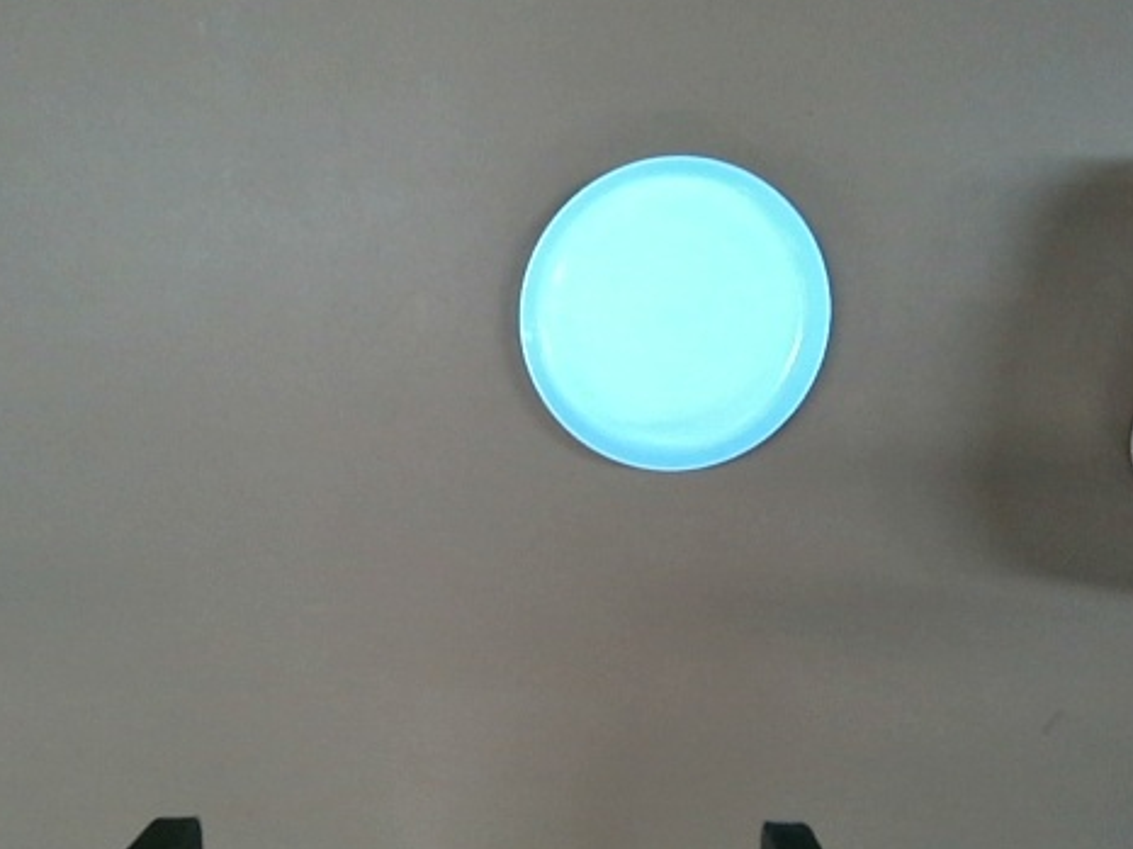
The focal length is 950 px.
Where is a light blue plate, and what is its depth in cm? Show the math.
Position in the image: (674, 288)
Endpoints: (675, 156), (675, 470)
Apparent size = 470 − 156 = 314 px
Real size ≈ 18.7 cm
Depth = focal length × real size ÷ apparent size = 950 × 18.7 ÷ 314 = 56.6 cm
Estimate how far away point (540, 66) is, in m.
0.559
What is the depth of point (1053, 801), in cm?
63.6
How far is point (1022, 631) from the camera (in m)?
0.612
